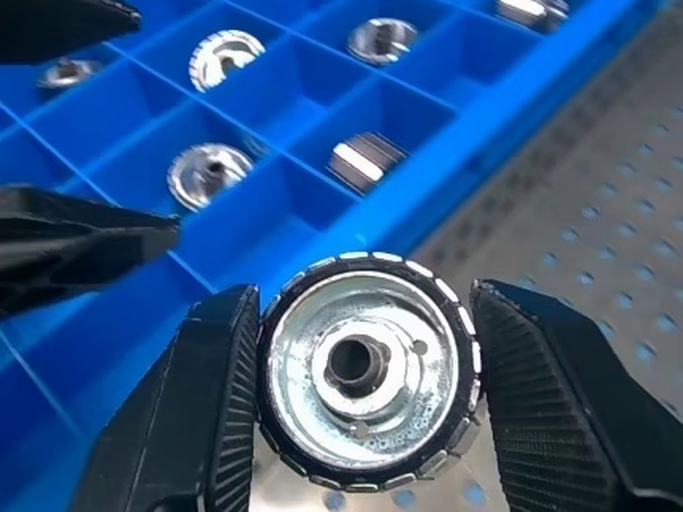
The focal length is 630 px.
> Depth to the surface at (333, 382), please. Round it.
about 10 centimetres
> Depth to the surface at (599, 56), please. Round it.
about 27 centimetres
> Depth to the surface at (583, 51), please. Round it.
about 25 centimetres
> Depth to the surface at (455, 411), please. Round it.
about 10 centimetres
